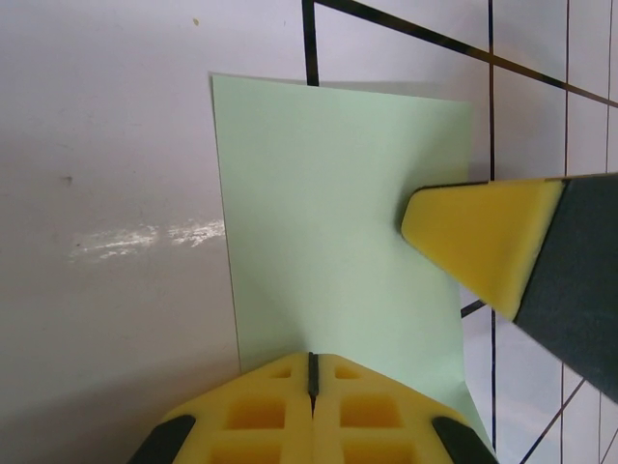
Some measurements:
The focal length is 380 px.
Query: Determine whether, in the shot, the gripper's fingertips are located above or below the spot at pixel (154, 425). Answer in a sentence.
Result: The gripper's fingertips appear above the spot at pixel (154, 425) in the shot.
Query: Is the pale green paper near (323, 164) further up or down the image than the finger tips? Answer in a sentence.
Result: In the image, the pale green paper near (323, 164) appears further up.
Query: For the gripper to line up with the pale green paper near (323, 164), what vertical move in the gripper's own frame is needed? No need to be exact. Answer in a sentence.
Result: In the wrist view, the vertical jog that puts the tool tip in line with the pale green paper is 2 in up.
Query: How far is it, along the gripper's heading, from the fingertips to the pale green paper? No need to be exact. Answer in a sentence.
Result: Along where the gripper points, the separation between its tips and the pale green paper is 1 in.
